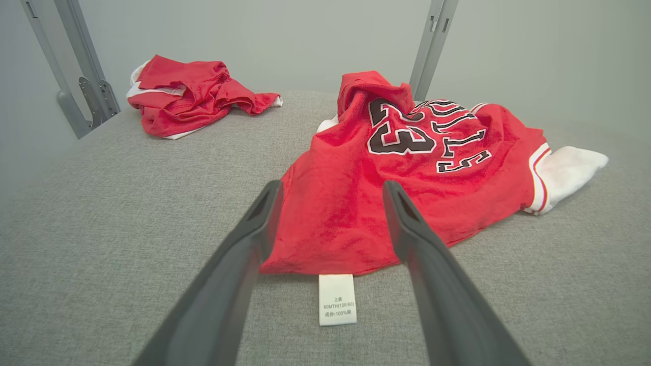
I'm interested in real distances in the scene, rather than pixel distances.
Input: Length of the straight line joining pixel column 320, row 243 and pixel column 490, row 281?
Output: 134 mm.
Input: Could you tell me how far apart pixel column 536, row 181 and pixel column 561, row 71 really are?
Output: 853 mm.
Input: Depth estimate for pixel column 561, row 71, please.
Output: 769 mm.
Input: is pixel column 320, row 243 more distant from the lens than pixel column 207, row 297
Answer yes or no.
Output: Yes.
Input: How far are pixel column 423, row 39 and pixel column 207, row 297 from each other?
Output: 814 mm.
Input: Along the camera's viewing axis, how much farther is pixel column 536, row 181 than pixel column 490, row 281?
Output: 44 mm.
Input: What's the depth of pixel column 427, row 60 in this frame?
Output: 726 mm.
